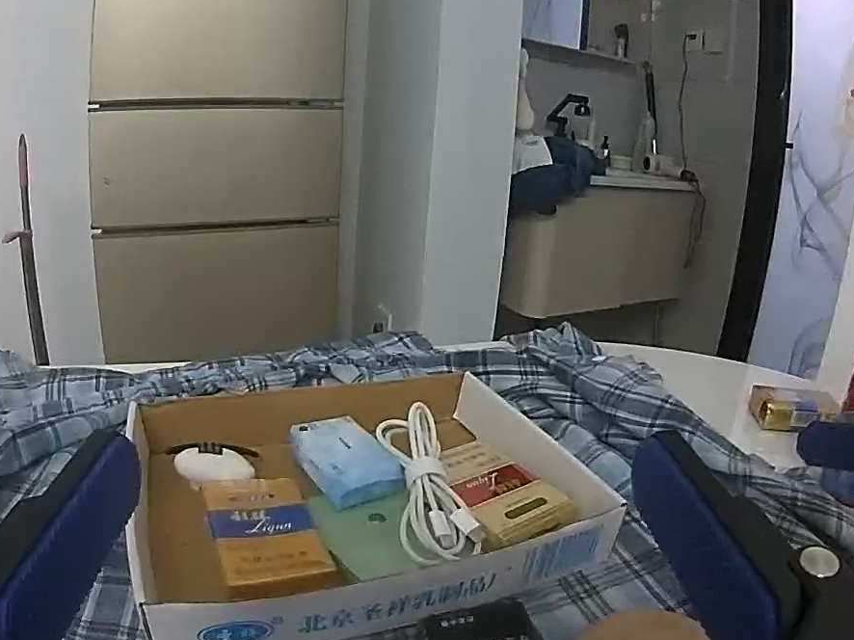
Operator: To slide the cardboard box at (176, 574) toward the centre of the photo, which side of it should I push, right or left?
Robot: left
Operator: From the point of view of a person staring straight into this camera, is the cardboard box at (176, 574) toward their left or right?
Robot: right
